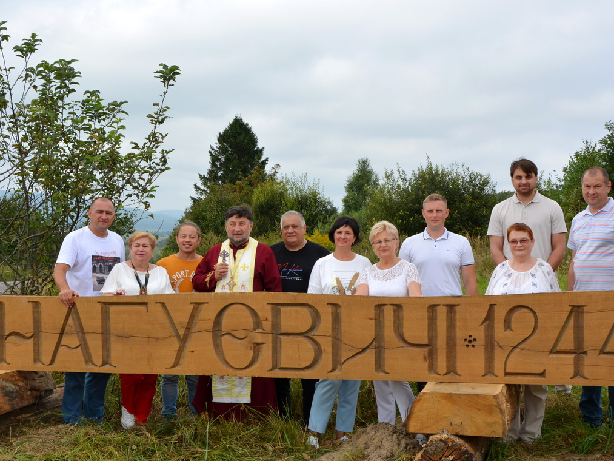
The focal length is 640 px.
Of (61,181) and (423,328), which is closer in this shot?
(423,328)

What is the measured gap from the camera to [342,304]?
3881mm

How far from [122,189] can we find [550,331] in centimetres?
428

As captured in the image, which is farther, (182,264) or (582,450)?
(182,264)

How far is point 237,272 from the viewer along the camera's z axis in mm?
4564

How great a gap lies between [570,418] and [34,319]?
3.65 meters

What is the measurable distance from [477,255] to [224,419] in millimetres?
9336

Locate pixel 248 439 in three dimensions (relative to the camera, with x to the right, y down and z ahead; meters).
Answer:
(-0.38, 1.34, 4.11)

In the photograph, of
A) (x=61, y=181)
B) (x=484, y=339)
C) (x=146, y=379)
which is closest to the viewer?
(x=484, y=339)

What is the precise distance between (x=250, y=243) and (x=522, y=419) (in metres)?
2.15

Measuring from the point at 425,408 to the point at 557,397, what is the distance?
1.90m

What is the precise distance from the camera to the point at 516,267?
4054 millimetres

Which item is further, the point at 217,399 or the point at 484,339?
the point at 217,399

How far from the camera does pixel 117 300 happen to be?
415cm

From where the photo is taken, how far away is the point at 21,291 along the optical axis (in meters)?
6.07

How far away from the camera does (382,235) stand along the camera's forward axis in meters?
4.16

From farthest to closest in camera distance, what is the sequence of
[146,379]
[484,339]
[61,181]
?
[61,181] > [146,379] > [484,339]

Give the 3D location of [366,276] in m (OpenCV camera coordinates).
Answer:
(0.38, 0.30, 4.21)

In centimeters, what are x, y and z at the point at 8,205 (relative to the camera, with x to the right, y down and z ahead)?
(-278, -23, 584)

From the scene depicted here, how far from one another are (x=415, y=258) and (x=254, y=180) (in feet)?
96.0

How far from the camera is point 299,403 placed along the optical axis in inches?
196

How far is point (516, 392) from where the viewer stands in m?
3.82

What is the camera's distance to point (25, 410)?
4590mm
